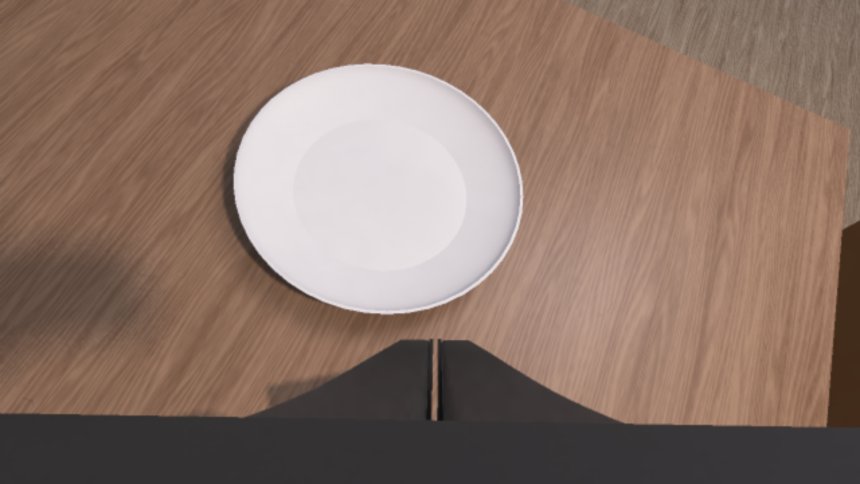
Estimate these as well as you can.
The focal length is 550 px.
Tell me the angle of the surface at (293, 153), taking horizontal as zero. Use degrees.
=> 21
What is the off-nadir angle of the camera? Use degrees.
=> 27
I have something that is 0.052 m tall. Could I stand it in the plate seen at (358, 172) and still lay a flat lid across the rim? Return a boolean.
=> False
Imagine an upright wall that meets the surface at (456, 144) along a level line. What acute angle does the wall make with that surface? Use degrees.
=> 68
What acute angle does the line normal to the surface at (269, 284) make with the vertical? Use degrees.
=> 0
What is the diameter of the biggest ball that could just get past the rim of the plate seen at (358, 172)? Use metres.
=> 0.255
